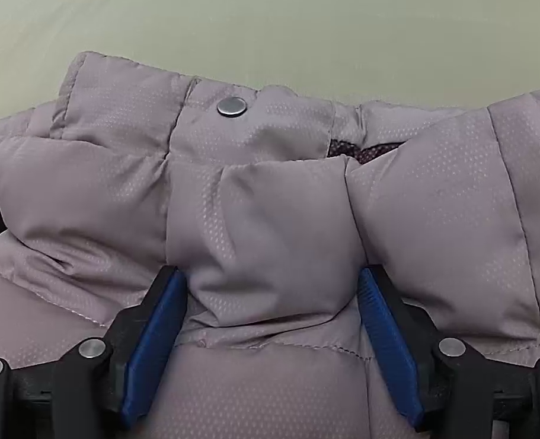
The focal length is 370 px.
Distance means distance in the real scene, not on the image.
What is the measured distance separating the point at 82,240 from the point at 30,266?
0.03 m

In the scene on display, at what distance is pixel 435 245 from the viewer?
11.3 cm

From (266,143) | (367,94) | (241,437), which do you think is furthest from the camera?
(367,94)

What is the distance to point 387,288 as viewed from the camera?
11.0 cm

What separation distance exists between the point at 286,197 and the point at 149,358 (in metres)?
0.07

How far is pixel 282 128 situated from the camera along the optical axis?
0.14 meters

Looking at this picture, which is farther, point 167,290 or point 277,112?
point 277,112

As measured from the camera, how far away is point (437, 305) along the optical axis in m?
0.11

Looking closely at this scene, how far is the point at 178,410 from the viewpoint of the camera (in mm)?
88

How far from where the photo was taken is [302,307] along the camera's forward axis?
0.12 meters

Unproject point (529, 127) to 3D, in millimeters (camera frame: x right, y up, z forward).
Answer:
(94, 31, 105)

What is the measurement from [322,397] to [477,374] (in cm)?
4.7

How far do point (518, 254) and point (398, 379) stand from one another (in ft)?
0.21

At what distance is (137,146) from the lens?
0.455 feet

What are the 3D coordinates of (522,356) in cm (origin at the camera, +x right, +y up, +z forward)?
(8.8, -5.1, 10.0)

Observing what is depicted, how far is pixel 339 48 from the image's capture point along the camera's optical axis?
7.71 inches

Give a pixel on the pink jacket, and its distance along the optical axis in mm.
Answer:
[283, 219], 120 mm

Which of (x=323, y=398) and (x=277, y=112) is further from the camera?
(x=277, y=112)
